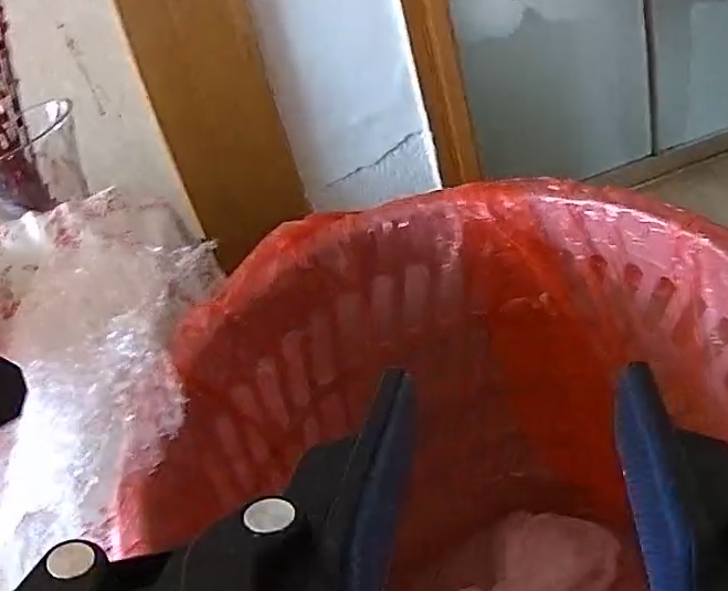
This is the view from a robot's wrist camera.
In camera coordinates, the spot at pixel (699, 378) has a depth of 0.300 metres.
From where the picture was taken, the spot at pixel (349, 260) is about 0.346 metres away.
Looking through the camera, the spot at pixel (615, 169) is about 1.453 metres away.
